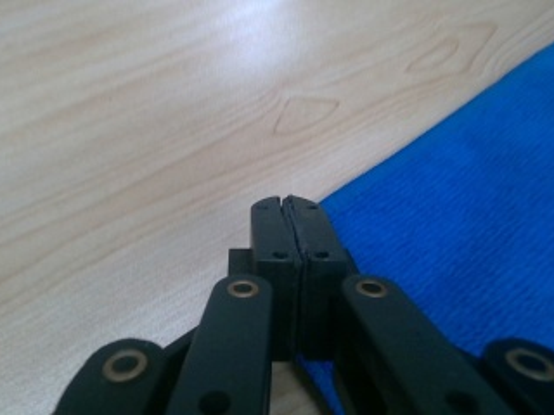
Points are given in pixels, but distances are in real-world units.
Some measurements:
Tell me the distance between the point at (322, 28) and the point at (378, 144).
About 2.7 inches
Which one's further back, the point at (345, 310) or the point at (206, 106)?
The point at (206, 106)
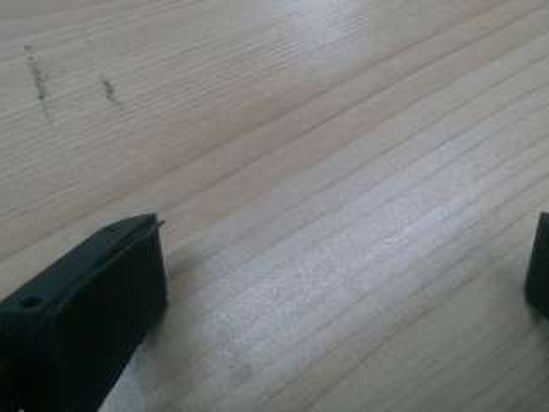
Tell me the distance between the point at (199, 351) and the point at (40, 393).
About 1.6 inches
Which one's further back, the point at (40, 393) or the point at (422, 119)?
The point at (422, 119)
